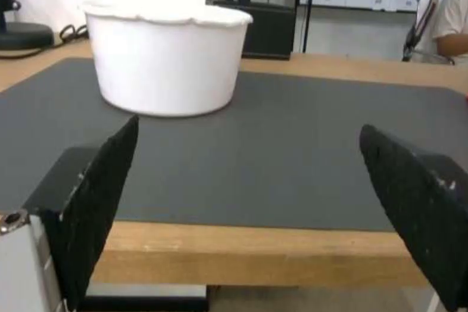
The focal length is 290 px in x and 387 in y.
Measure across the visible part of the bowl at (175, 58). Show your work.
Actual size ~ 18.9 cm
Edge pixels: (93, 58), (240, 58)
Size in the image = 240 - 93 = 147 px
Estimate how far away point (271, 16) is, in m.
0.68
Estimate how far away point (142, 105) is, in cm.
35.9
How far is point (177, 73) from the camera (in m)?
0.35
